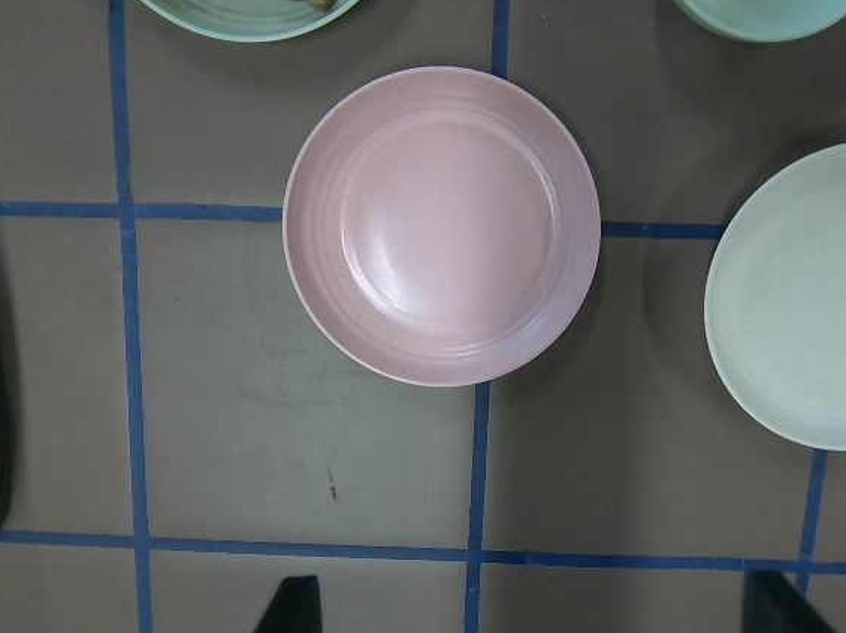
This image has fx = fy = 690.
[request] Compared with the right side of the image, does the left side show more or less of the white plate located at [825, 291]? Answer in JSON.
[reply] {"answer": "less"}
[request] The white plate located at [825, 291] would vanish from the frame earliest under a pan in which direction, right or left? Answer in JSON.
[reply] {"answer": "left"}
